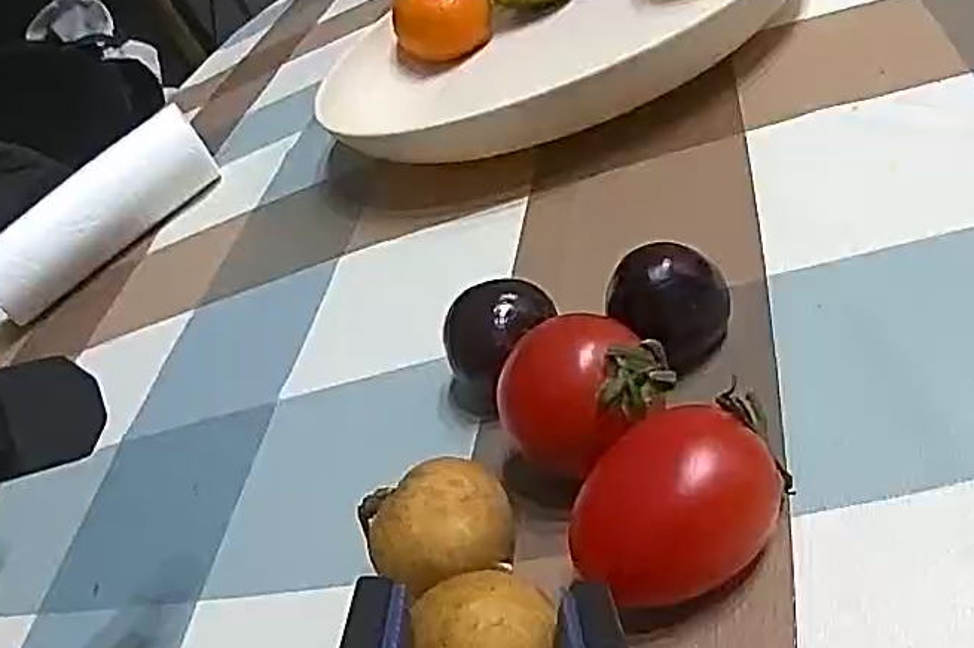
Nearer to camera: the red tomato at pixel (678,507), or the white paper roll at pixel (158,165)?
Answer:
Should be the red tomato.
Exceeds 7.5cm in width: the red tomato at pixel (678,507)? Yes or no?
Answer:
no
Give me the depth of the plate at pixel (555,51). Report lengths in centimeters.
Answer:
34.2cm.
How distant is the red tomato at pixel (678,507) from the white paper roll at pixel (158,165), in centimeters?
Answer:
approx 34.8cm
